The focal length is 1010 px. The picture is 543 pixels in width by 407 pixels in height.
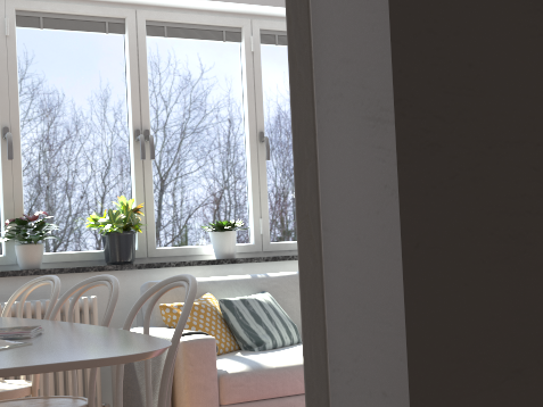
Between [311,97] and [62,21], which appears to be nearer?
[311,97]

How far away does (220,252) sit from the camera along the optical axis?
19.5ft

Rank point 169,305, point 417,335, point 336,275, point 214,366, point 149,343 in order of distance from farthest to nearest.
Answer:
point 169,305
point 214,366
point 149,343
point 336,275
point 417,335

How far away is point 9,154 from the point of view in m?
5.45

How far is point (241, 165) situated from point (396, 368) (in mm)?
5585

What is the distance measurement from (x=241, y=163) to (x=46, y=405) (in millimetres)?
3171

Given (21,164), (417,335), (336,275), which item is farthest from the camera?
(21,164)

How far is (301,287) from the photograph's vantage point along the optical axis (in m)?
0.78

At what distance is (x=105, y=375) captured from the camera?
18.0ft

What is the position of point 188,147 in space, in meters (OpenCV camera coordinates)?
(-0.50, -0.34, 6.09)

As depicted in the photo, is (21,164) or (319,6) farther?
(21,164)

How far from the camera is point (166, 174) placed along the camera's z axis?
601 centimetres

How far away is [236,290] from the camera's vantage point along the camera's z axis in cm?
549

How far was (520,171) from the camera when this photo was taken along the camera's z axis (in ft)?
2.43

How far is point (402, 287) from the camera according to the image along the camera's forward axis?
683 mm

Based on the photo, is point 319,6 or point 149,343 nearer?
point 319,6

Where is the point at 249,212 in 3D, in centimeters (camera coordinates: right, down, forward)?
(-13, 5, 625)

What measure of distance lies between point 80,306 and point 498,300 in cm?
470

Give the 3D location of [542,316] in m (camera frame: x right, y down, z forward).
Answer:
(0.20, 0.08, 0.74)

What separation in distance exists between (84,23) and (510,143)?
531cm

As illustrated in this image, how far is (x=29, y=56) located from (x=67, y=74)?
9.2 inches

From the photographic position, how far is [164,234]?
598cm
